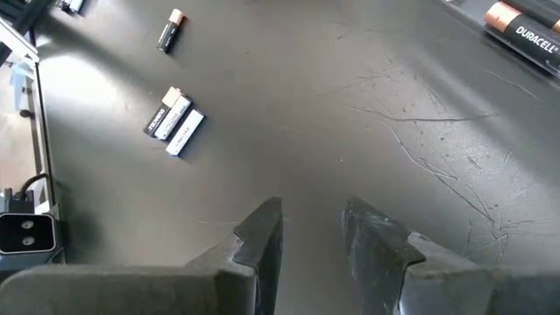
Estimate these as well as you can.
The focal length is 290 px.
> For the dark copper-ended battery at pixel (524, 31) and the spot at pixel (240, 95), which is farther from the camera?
the spot at pixel (240, 95)
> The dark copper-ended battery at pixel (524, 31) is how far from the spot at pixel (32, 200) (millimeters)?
436 mm
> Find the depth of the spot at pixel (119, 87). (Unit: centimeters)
31.9 cm
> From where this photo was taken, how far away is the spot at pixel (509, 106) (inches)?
5.7 in
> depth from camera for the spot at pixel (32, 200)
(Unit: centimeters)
30.9 cm
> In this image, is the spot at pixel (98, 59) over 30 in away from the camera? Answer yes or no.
no
